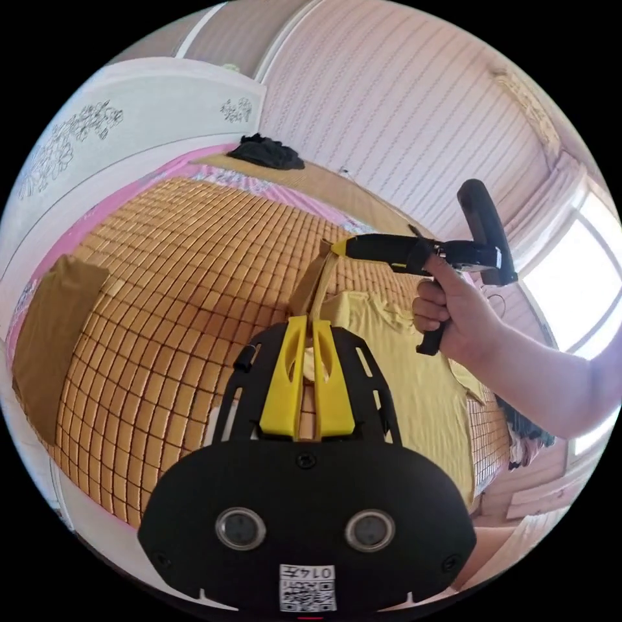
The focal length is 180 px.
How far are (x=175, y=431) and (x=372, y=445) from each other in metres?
0.23

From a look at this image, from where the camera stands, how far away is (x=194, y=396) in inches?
7.37

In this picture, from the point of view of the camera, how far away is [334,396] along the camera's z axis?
0.234ft

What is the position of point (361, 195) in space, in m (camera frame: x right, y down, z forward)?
(0.319, -0.813, 1.035)

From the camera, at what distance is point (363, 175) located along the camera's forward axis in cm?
121.4

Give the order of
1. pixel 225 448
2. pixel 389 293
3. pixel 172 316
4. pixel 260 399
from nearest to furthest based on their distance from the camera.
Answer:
pixel 225 448 → pixel 260 399 → pixel 172 316 → pixel 389 293

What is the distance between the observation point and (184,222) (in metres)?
0.33

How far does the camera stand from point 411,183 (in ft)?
3.92

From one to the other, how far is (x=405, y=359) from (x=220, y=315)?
1.246 ft

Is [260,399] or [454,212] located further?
[454,212]

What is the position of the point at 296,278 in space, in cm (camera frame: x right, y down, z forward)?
(-3.6, -8.0, 36.4)

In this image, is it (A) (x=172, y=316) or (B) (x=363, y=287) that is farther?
(B) (x=363, y=287)

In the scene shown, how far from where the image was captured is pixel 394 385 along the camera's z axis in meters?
0.32

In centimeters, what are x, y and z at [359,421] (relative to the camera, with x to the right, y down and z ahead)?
(1.7, 3.9, 6.2)

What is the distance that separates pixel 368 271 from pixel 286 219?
0.28 meters

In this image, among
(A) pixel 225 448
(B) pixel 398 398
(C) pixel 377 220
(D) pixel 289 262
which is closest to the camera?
(A) pixel 225 448

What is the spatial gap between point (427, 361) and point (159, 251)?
653mm

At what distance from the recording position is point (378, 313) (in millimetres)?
410

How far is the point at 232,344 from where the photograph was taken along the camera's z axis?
0.806 ft

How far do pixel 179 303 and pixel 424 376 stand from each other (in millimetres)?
515

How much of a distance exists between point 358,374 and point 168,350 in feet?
0.82

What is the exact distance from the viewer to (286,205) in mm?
539

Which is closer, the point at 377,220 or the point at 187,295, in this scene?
the point at 187,295
